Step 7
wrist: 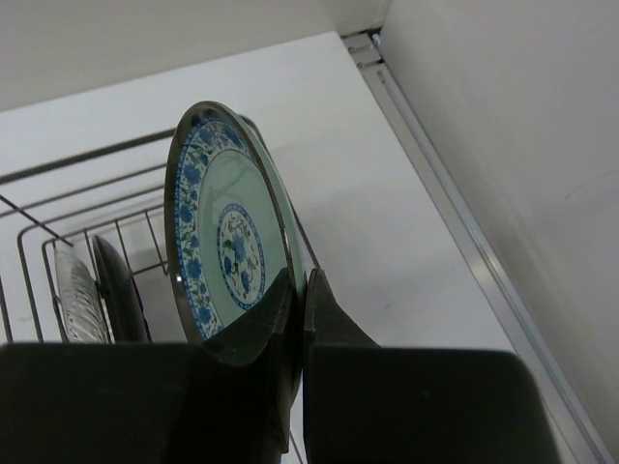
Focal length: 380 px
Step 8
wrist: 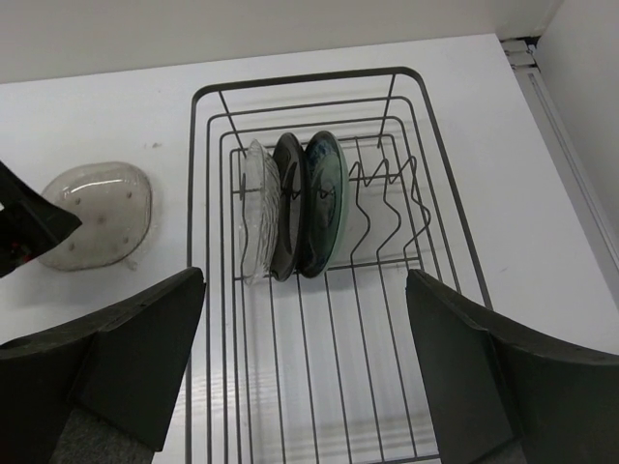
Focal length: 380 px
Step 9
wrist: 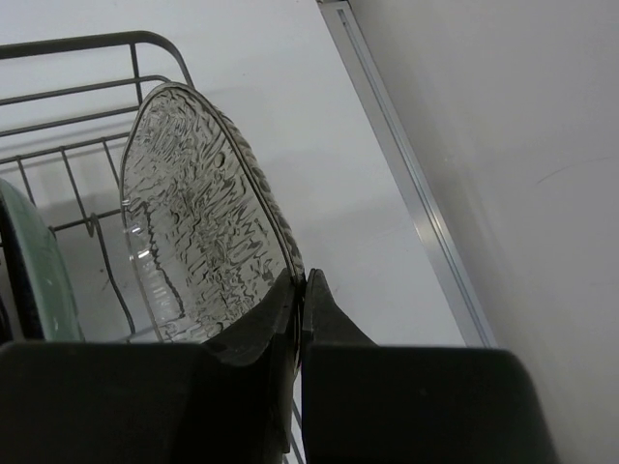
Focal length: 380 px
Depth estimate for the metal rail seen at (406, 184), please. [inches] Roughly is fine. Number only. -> 17
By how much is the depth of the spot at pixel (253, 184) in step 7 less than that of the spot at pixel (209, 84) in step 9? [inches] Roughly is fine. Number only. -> 7
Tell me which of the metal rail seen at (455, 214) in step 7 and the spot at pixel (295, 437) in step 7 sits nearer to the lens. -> spot at pixel (295, 437) in step 7
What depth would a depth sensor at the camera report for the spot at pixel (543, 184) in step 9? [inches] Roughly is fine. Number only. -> 14
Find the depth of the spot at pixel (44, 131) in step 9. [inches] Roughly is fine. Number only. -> 12
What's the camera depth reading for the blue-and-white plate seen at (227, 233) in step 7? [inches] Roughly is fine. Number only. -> 8
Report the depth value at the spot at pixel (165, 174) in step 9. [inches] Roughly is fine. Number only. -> 8
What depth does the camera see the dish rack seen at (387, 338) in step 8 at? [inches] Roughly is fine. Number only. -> 16
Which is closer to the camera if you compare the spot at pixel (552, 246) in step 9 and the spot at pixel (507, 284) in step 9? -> spot at pixel (552, 246) in step 9
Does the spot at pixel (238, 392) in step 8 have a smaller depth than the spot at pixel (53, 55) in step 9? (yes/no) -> no
